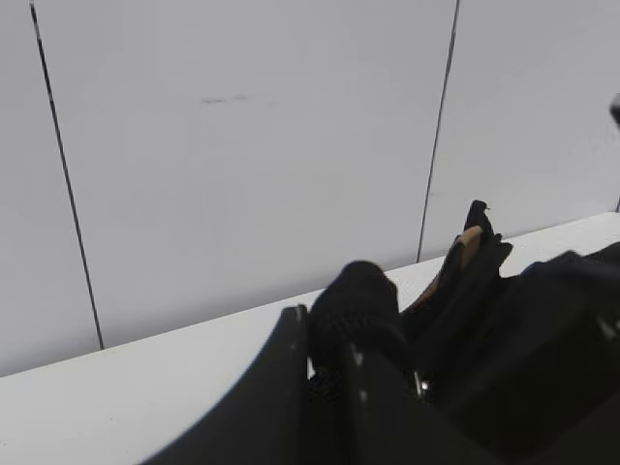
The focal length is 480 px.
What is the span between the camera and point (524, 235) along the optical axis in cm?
68.7

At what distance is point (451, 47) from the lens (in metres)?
0.507

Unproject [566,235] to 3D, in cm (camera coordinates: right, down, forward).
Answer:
(36.8, 2.8, 69.1)

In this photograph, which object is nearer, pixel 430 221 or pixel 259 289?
pixel 259 289

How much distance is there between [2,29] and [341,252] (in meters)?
0.388

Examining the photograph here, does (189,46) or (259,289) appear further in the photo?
(259,289)

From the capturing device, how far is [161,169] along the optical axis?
427mm

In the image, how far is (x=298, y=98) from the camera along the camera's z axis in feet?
1.494

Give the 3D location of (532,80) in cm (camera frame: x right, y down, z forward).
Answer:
(26.9, -16.4, 58.1)

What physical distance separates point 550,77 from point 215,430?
640mm

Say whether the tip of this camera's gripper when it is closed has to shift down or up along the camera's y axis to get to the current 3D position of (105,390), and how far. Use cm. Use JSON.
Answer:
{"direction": "down", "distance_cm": 11.9}

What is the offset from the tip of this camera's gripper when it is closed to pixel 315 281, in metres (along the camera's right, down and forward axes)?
(0.004, 0.047, 0.455)

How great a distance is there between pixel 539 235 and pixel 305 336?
67.3cm

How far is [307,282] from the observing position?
0.571 meters

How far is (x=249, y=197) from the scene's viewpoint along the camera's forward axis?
0.481 m

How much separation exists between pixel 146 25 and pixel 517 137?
1.523 feet

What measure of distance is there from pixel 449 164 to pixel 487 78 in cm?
10.5

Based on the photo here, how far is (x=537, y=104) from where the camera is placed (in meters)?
0.603

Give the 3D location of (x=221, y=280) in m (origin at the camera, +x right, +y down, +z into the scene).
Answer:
(-0.096, 0.069, 0.514)

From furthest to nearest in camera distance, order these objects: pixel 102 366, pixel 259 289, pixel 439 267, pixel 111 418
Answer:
pixel 439 267 → pixel 259 289 → pixel 102 366 → pixel 111 418

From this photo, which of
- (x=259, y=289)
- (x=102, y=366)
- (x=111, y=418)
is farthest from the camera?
(x=259, y=289)

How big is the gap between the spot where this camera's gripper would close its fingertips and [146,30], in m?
0.333

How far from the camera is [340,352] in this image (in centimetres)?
9.5

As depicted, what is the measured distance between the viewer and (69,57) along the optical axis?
35.7 centimetres

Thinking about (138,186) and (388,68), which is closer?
(138,186)

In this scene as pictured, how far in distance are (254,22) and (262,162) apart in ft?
0.419

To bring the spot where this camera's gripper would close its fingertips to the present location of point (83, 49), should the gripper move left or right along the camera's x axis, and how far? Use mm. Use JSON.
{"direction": "left", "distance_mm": 171}
